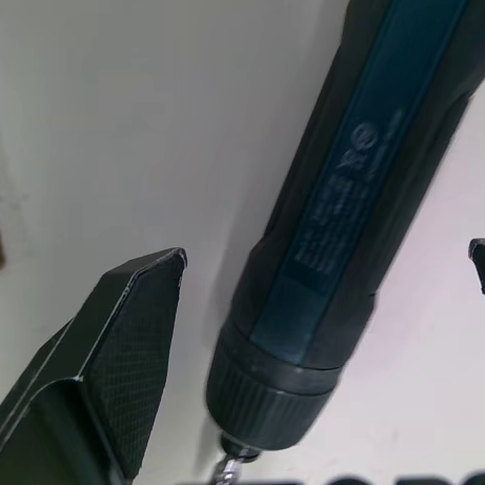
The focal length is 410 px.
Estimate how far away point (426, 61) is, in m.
0.10
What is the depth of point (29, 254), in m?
0.15
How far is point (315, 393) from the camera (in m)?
0.12
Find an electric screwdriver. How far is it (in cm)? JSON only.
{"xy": [422, 42], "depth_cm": 9.7}
